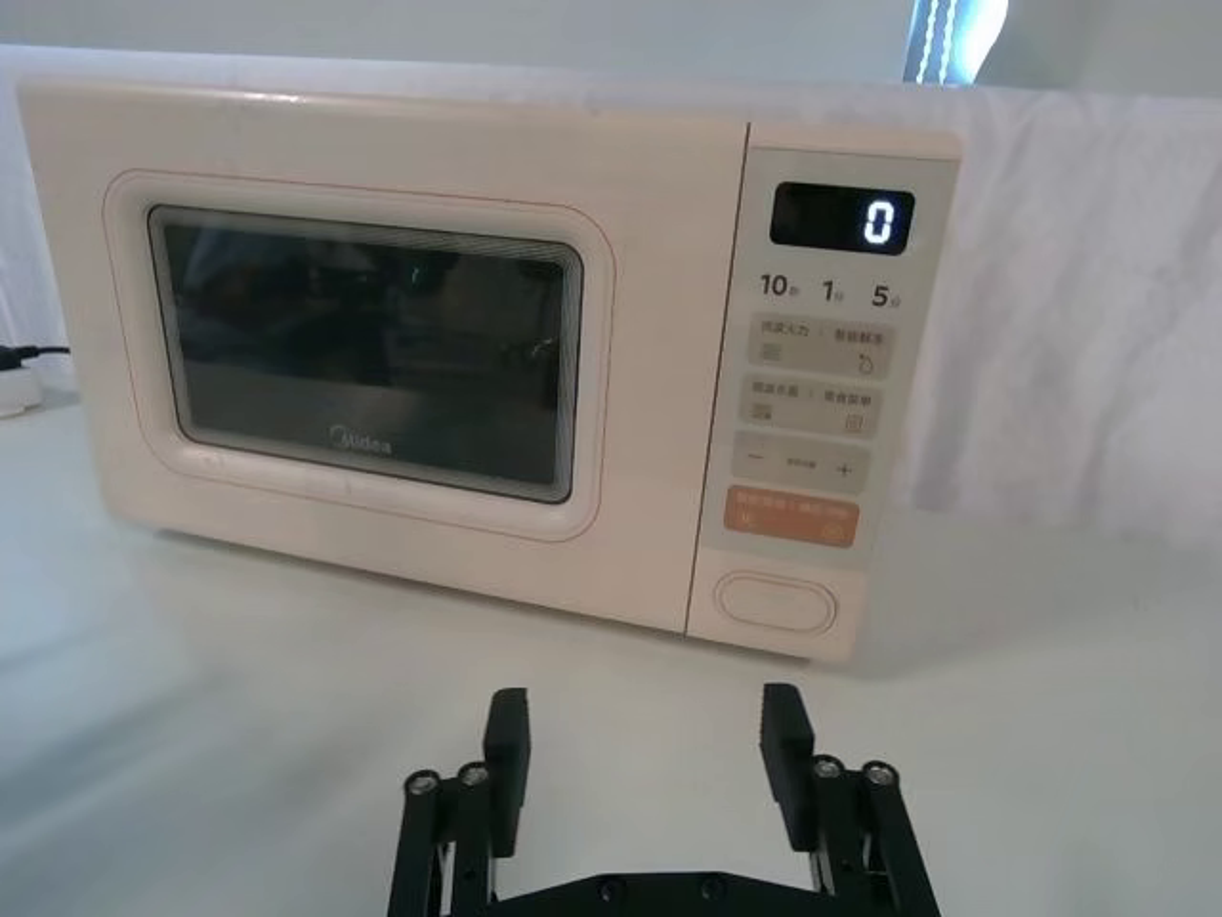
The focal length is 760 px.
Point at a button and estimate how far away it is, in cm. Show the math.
Location: (776, 600)
Opposite edges: (714, 593), (835, 611)
Size in pixels = √((835 − 714)² + (611 − 593)²) = 122 px
Physical size ≈ 5.7 cm
Distance = focal length × physical size / size in pixels = 760 × 5.7 / 122 = 35.5 cm
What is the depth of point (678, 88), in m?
0.584
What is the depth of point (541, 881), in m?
0.263
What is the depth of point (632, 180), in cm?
30.4
